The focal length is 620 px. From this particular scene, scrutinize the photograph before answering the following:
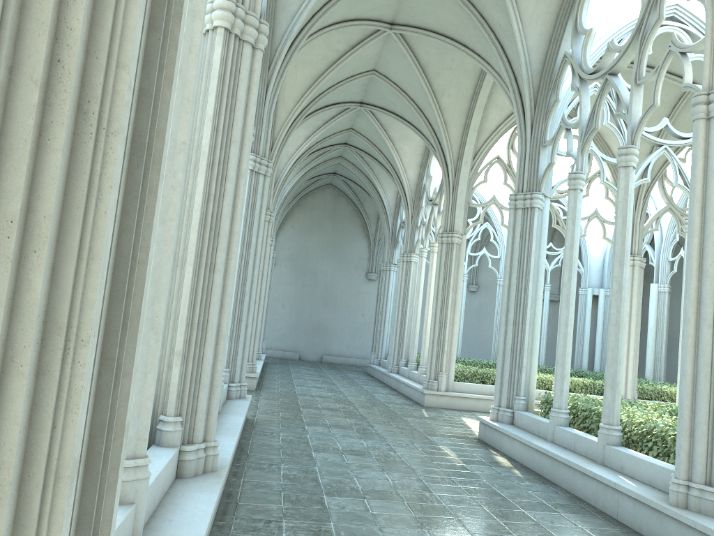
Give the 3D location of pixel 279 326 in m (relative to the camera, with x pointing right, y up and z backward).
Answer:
(-3.32, -2.54, -26.63)

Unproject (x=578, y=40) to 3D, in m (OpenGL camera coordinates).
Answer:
(3.32, 3.41, -9.27)

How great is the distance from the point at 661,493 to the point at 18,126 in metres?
6.29

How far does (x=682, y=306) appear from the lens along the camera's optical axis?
413 inches

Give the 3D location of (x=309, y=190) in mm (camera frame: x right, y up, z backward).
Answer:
(-2012, 3275, -26046)

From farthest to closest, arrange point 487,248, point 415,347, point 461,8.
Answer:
point 487,248 > point 415,347 > point 461,8

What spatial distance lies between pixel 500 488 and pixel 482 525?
5.04 feet

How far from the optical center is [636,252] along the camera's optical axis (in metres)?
15.2

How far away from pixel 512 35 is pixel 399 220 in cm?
1273

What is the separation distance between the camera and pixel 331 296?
27026mm

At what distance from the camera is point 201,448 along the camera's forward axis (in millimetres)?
4751

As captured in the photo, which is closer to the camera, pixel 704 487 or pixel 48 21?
pixel 48 21

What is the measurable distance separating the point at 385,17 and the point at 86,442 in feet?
39.6

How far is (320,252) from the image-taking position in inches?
1068

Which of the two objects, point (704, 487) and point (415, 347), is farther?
point (415, 347)

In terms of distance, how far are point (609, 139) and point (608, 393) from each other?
9.97m

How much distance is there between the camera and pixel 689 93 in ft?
45.2

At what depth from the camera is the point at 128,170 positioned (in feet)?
5.22

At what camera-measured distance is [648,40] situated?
24.0ft

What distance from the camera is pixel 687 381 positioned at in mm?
5426

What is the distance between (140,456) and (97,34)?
2.57 metres

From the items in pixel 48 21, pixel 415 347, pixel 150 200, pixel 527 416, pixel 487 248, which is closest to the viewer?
pixel 48 21

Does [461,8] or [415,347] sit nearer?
[461,8]
